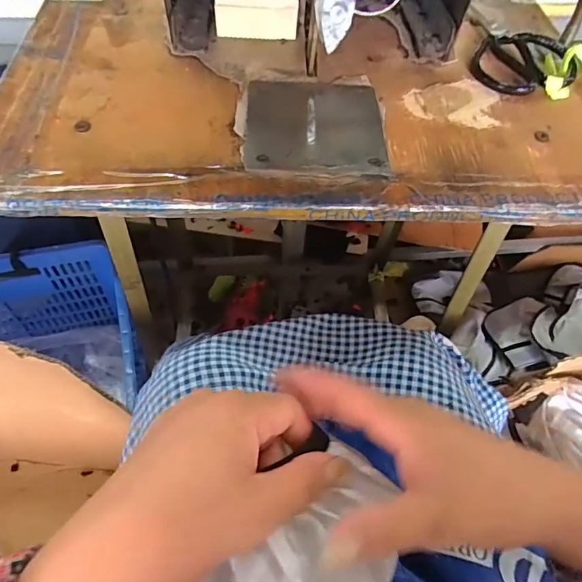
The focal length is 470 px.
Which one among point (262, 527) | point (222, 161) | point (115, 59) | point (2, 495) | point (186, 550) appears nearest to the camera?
point (186, 550)

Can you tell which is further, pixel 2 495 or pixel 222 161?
pixel 2 495

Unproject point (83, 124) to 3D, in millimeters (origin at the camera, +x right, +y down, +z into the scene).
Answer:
(-186, -150, 421)

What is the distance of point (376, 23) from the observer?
0.554 meters

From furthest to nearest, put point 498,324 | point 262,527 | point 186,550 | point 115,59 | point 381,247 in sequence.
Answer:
point 498,324, point 381,247, point 115,59, point 262,527, point 186,550

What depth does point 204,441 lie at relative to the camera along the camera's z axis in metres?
0.201

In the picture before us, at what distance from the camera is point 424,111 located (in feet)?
1.509

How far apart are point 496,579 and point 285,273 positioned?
80.0 cm

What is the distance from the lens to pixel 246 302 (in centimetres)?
113.7

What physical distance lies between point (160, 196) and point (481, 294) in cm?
105.0

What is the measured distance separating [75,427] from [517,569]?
54.6 cm

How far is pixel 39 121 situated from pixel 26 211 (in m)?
0.104

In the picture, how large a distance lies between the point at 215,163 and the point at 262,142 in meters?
0.049

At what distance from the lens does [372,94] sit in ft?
1.538

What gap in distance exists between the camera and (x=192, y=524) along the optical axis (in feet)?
0.640

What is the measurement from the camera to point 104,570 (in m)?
0.178

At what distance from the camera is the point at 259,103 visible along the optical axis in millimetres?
447

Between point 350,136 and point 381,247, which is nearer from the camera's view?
point 350,136

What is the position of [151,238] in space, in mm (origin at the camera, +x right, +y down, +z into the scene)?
(-290, -108, 969)

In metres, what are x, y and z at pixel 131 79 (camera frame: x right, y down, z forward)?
(-0.158, -0.209, 0.463)

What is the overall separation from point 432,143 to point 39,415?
1.965 ft

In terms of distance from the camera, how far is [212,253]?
4.386 ft

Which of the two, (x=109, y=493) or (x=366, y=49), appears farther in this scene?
(x=366, y=49)
